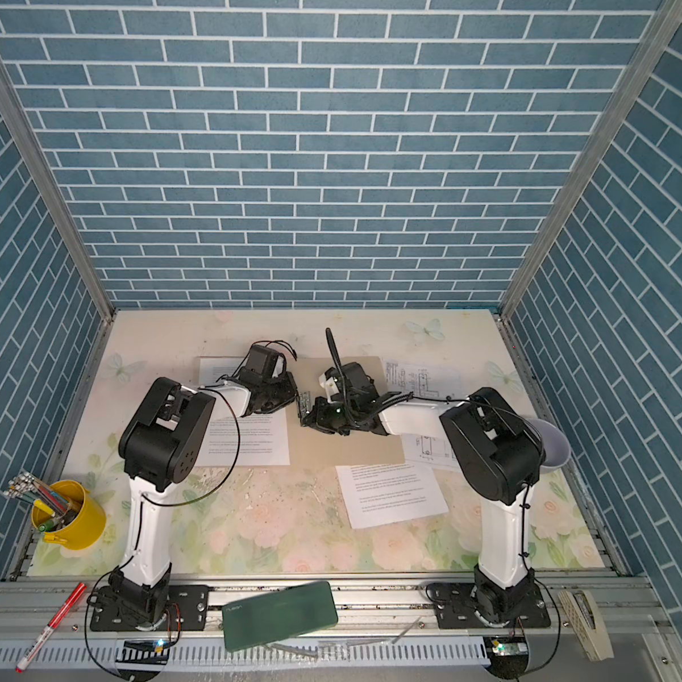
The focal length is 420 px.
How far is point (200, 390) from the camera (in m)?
0.622
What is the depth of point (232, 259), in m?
1.144
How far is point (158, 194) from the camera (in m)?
0.996
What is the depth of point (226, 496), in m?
0.888
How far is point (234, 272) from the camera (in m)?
1.177
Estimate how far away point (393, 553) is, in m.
0.820
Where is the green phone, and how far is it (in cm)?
(299, 609), 73.6 cm
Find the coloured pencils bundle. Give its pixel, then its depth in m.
(50, 508), 0.756 m
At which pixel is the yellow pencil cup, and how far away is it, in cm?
(66, 515), 73.2 cm
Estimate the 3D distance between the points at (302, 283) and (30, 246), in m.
0.674
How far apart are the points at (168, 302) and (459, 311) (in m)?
0.881
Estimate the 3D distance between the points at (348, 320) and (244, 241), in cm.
37.4
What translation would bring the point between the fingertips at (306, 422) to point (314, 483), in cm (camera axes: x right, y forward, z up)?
1.3, -8.6, -11.8
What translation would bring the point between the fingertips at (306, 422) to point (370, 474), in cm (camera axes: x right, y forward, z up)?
13.9, -7.2, -10.2
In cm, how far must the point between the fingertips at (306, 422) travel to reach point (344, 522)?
23.7
